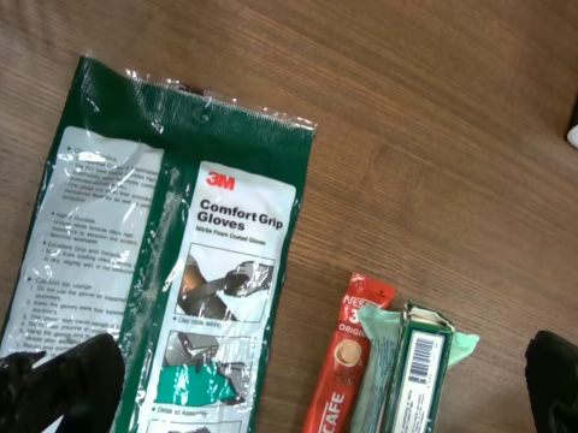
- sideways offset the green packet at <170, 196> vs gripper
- That's 9 cm to the left.
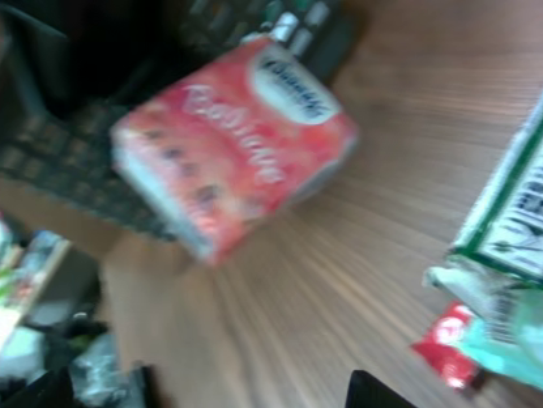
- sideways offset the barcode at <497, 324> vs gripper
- That's 12 cm to the right.
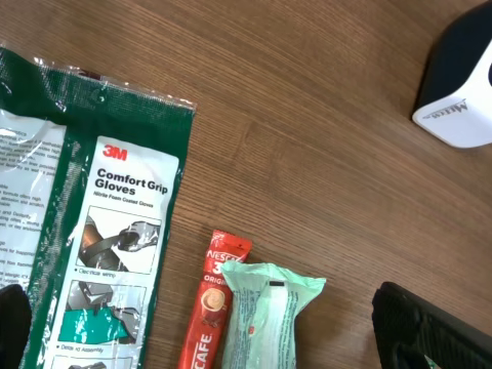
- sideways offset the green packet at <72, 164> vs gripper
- That's 8 cm to the left.
